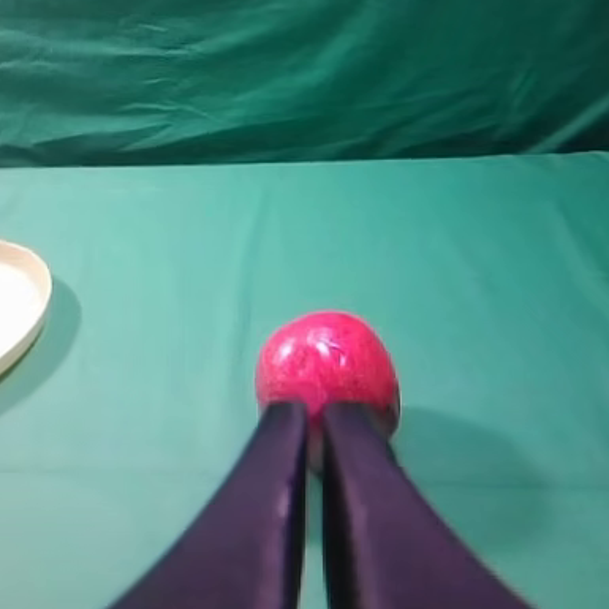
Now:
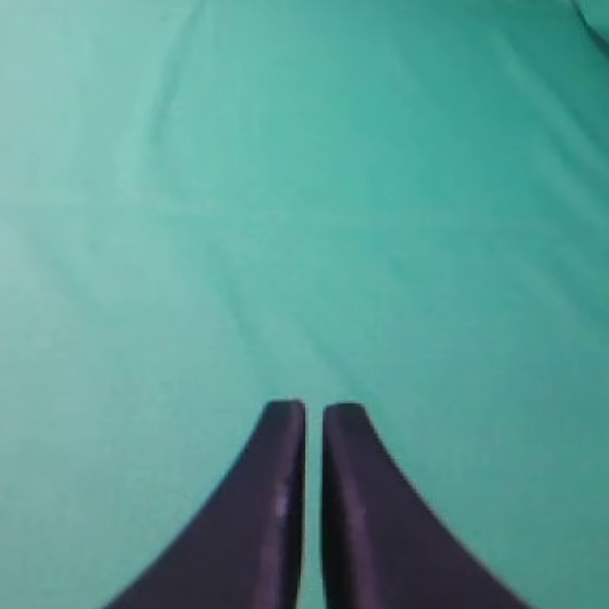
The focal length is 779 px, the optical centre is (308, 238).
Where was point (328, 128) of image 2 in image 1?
[396, 352]
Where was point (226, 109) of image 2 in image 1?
hidden
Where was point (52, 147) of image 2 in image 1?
[143, 402]
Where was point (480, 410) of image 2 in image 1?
out of view
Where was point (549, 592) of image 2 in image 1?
out of view
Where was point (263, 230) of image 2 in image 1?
hidden
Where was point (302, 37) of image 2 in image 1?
[363, 234]
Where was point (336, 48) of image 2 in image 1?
[396, 245]
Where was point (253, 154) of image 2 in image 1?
hidden
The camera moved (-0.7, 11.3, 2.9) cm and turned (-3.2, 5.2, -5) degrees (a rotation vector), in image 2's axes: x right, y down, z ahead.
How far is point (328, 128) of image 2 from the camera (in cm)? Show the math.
Same point in image 1: (396, 352)
Lens distortion: small
Corrected for the turn = (396, 352) rotated by (3.2, -5.2, 5) degrees = (316, 311)
Disparity in y = 311 - 128 = 183 px
Pixels from centre = 311 - 238 = 73 px
Depth = (focal length × move down - pixels from centre × move ahead) / disparity = (779 × 11.3 - 73 × 2.9) / 183 = (8802.7 - 211.7) / 183 = 8591 / 183 = 46.9 cm
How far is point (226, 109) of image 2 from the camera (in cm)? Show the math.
Same point in image 1: hidden, so can't triangulate
Estimated depth ≈ 48.2 cm
